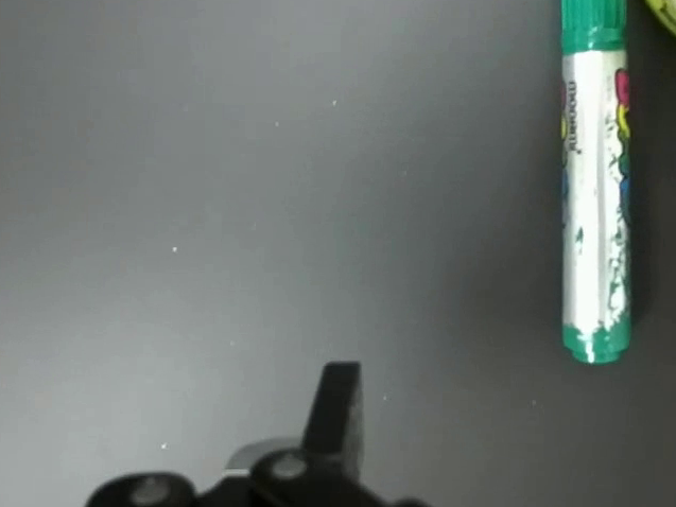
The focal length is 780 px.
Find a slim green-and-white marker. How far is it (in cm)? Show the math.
Location: (595, 198)
Opposite edges: (562, 140), (629, 140)
Apparent span = 629 − 562 = 67 px
Physical span ≈ 1.7 cm
Depth = focal length × physical span ÷ apparent span = 780 × 1.7 ÷ 67 = 19.8 cm
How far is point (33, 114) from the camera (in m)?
0.235
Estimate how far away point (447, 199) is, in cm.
23.3
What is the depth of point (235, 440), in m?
0.267
